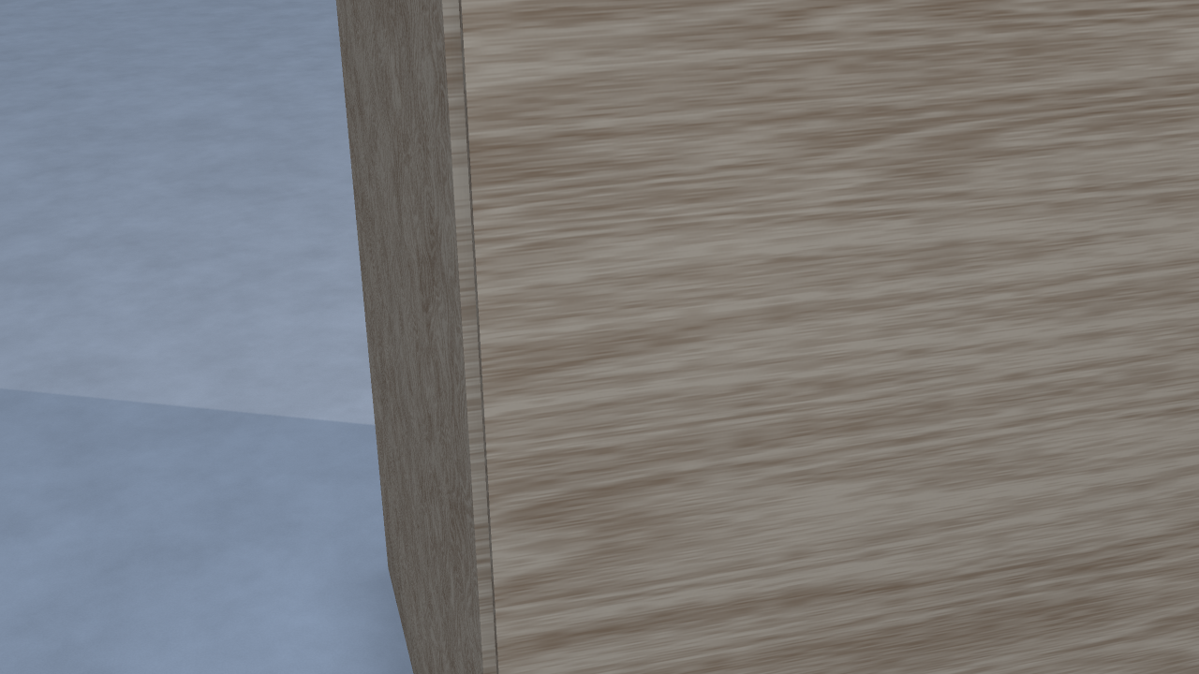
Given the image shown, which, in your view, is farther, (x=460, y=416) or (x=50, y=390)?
(x=50, y=390)

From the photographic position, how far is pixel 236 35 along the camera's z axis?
6.696ft

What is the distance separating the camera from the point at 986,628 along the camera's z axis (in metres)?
0.415

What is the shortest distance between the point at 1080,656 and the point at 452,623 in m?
0.199

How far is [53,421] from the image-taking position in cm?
86.4

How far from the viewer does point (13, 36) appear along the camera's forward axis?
2063mm

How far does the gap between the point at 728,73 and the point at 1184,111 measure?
0.131m

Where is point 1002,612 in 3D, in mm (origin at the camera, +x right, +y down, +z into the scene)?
(122, 84, 414)

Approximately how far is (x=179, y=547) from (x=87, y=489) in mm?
95

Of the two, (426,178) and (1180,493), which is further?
(1180,493)

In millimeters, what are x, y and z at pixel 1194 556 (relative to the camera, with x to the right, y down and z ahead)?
(186, 69, 427)

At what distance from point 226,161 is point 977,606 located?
1.147 m

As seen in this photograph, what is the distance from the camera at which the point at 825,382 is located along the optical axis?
1.198 ft

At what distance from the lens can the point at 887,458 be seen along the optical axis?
380 millimetres

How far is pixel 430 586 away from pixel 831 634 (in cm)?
16.0

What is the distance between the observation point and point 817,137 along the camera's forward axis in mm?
337

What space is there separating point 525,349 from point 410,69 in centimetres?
8.9

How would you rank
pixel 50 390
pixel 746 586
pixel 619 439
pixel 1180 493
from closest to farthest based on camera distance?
1. pixel 619 439
2. pixel 746 586
3. pixel 1180 493
4. pixel 50 390

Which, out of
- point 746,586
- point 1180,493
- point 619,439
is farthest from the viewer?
point 1180,493

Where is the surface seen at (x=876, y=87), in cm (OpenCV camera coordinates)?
(6.8, -6.1, 33.6)

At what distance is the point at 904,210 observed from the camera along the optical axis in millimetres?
351

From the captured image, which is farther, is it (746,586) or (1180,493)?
(1180,493)

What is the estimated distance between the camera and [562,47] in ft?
1.020
